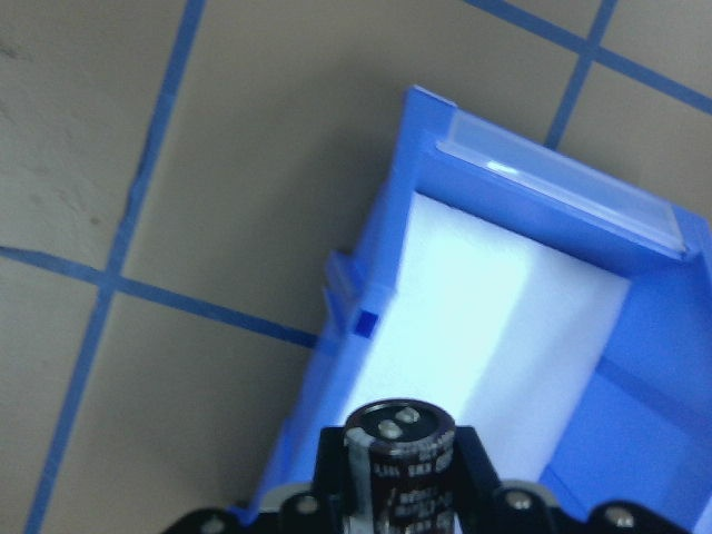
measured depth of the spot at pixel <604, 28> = 331 millimeters
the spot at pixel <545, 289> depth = 355 millimeters
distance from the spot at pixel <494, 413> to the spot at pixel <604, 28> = 269 millimeters
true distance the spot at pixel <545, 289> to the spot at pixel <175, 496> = 291 millimeters
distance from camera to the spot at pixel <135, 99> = 301 millimeters
